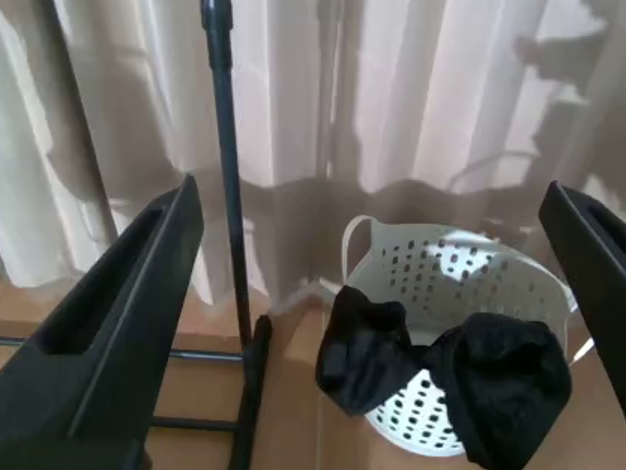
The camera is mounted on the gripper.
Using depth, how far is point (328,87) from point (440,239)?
Roughly 39.7 cm.

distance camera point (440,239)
Roughly 103.5 cm.

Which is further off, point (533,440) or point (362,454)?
Point (362,454).

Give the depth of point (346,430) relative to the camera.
Roughly 102.3 cm.

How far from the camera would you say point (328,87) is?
Roughly 91.0 cm.

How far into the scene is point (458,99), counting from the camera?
Roughly 86.7 cm.

